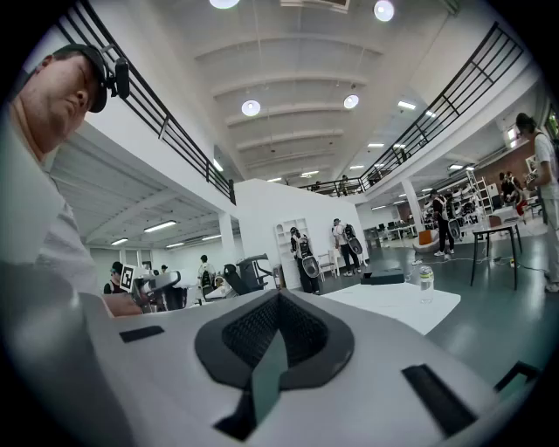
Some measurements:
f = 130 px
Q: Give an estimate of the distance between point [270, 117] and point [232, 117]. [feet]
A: 5.0ft
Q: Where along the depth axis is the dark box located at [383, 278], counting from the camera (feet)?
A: 2.5ft
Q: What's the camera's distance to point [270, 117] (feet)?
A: 14.9ft
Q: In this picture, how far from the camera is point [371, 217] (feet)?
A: 21.3ft
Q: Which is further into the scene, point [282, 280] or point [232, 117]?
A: point [232, 117]
